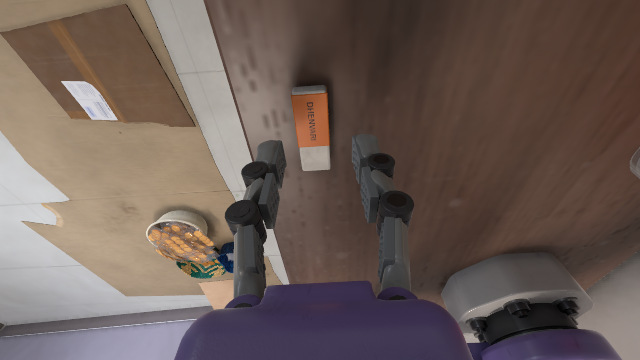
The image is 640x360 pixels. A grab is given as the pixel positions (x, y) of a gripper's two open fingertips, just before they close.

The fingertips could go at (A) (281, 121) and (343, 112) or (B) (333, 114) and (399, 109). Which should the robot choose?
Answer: A

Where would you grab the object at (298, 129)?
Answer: [[282, 130], [344, 126]]

